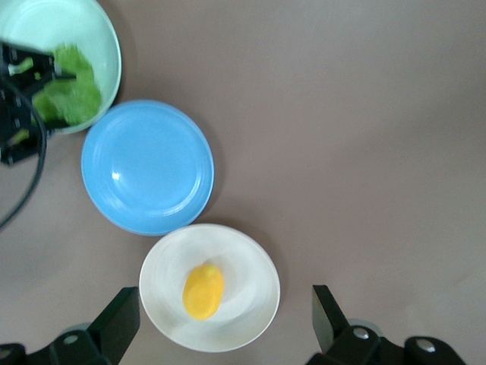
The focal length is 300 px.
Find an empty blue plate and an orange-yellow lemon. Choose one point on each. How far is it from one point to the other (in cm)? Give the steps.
Empty blue plate: at (148, 168), depth ≈ 44.1 cm
Orange-yellow lemon: at (203, 291), depth ≈ 42.6 cm
Difference in the image plane ≈ 19.9 cm
Depth difference = 44.1 − 42.6 = 1.5 cm
Total distance = √(difference in the image plane² + depth difference²) = √(19.9² + 1.5²) = 20.0 cm
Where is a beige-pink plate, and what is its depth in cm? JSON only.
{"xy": [250, 297], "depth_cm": 48.3}
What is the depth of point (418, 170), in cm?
43.4
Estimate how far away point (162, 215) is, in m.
0.451
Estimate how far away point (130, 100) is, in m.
0.425
